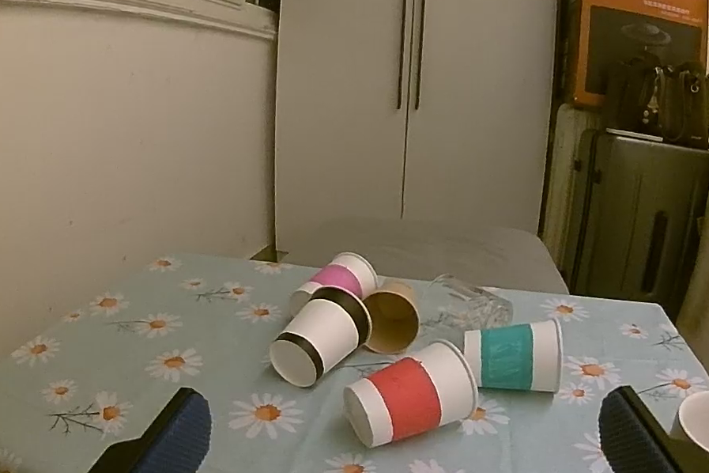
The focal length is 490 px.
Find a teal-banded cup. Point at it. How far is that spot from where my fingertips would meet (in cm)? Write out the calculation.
Where the fingertips would meet: pixel (404, 393), depth ≈ 12.9 cm
Teal-banded cup: pixel (518, 354), depth ≈ 42.4 cm
Ahead = object depth − fingertip depth = 42.4 − 12.9 = 29.5 cm
Right of the fingertips ≈ 10.6 cm
Down from the fingertips ≈ 4.9 cm
Straight-line distance = √(ahead² + right² + down²) = √(29.5² + 10.6² + 4.9²) = 31.7 cm
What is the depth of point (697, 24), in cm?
113.5
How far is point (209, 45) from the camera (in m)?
1.265
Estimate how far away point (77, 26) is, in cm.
73.4
